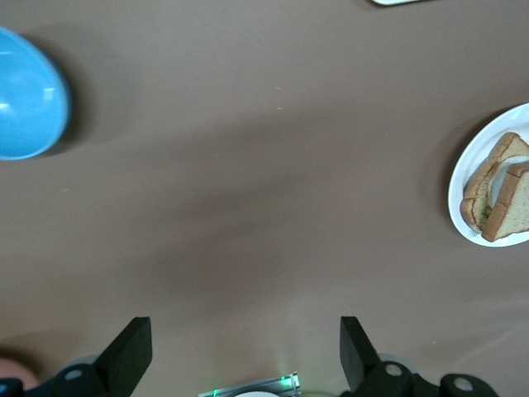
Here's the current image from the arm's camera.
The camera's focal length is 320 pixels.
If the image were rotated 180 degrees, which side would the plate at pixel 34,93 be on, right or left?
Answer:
right
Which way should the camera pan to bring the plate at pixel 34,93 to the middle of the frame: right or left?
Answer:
left
